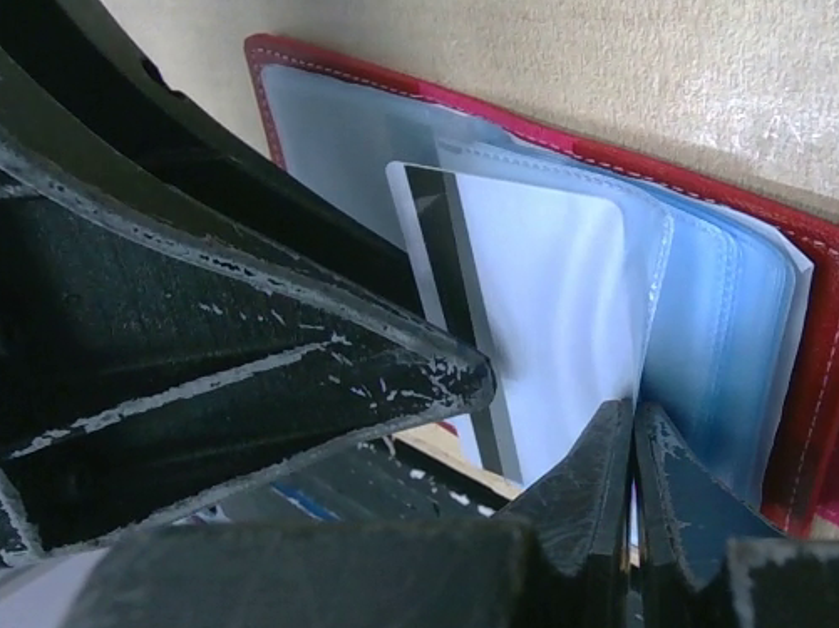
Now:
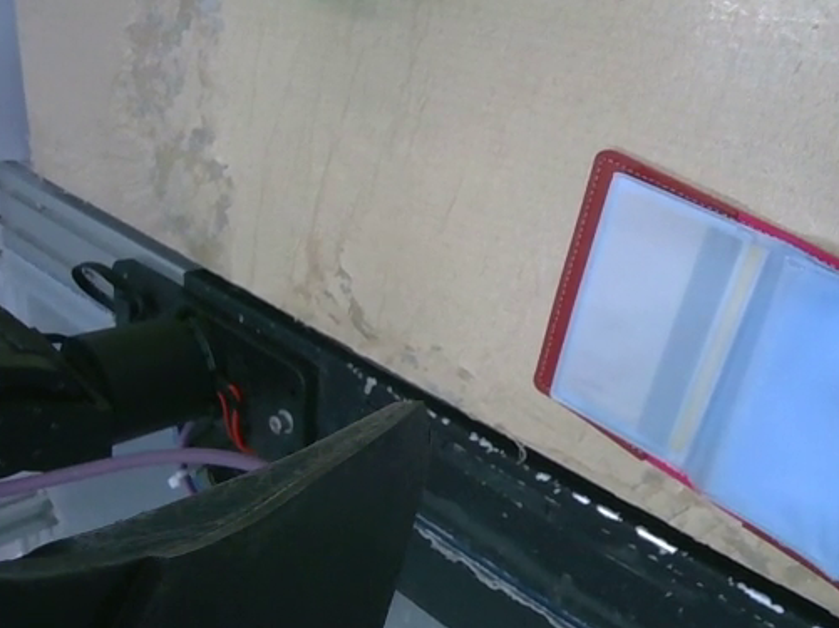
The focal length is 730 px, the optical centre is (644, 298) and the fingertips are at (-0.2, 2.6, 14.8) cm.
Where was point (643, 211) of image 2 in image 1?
[312, 111]
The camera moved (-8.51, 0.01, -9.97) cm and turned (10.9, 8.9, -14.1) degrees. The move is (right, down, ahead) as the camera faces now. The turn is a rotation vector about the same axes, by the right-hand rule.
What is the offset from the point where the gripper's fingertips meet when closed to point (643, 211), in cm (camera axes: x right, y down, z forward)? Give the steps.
Match in image 1: (312, 111)
Lens distortion: small
Without the rotation = (312, 111) rotated by (-10.9, -8.9, 14.1) degrees = (225, 152)
Shift in x = 225 - 643 = -418 px
Pixels from centre = 225 - 644 = -419 px
Depth = (focal length · move right - pixels from centre · move ahead) / shift = (730 · (-8.51) - (-419) · (-9.97)) / (-418) = (-6212.3 - 4177.43) / (-418) = -10389.73 / (-418) = 24.9 cm
Right of the camera = (x - centre x) · depth / focal length = (643 - 644) · 24.9 / 730 = 0.0 cm
Down from the camera = (y - centre y) · depth / focal length = (211 - 298) · 24.9 / 730 = -3.0 cm
Offset = (right, down, depth) - fingertips = (0.0, -3.0, 24.9) - (-0.2, 2.6, 14.8) = (0.2, -5.6, 10.1) cm
Between the fingers? no
